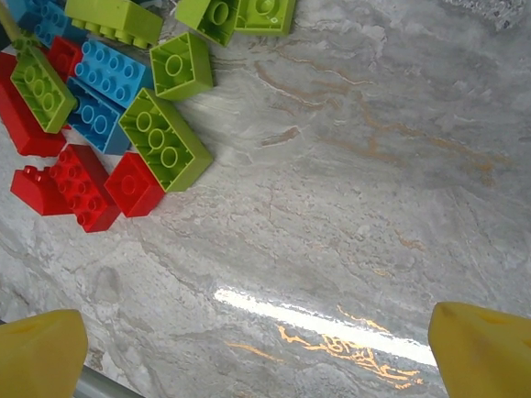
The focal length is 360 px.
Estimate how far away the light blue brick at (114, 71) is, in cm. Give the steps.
Physical size ≈ 3.1 cm
Edge pixels: (103, 94), (123, 54)
Size in pixels = √((123 - 103)² + (94 - 54)²) = 45 px
Depth = focal length × physical size / size in pixels = 360 × 3.1 / 45 = 24.8 cm
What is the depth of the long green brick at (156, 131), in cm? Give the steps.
Physical size ≈ 6.7 cm
Edge pixels: (133, 101), (194, 181)
Size in pixels = √((194 - 133)² + (181 - 101)²) = 101 px
Depth = focal length × physical size / size in pixels = 360 × 6.7 / 101 = 23.9 cm
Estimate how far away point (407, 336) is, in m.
0.178
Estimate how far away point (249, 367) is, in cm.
22.0
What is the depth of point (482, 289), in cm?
16.3
